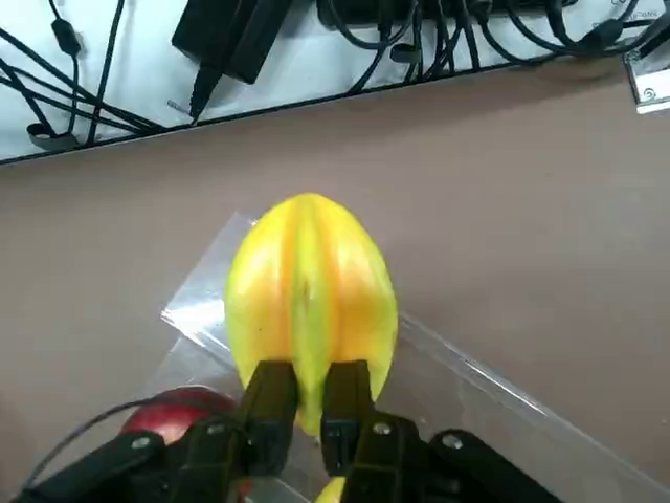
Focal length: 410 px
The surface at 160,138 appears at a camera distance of 384 millimetres.
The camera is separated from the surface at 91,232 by 374 millimetres.
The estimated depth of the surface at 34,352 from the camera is 361 millimetres.
